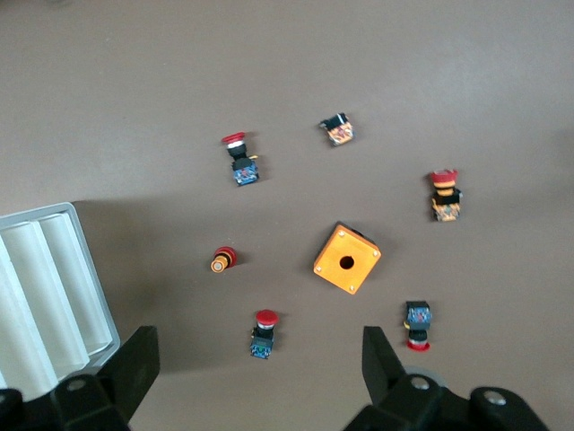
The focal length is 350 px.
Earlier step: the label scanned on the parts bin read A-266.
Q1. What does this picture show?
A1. A view from above of several small colourful figure-like objects and an orange block on a grey surface, with part of a white divided tray at the left and black gripper parts at the bottom.

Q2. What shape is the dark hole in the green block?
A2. The block is orange, not green, and its dark hole is round.

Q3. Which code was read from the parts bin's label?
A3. A-266

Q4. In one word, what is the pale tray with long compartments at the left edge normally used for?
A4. Storage

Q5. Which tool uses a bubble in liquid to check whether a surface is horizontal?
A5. A spirit level uses a bubble in liquid to do this.

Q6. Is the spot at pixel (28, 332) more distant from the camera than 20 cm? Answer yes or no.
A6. yes

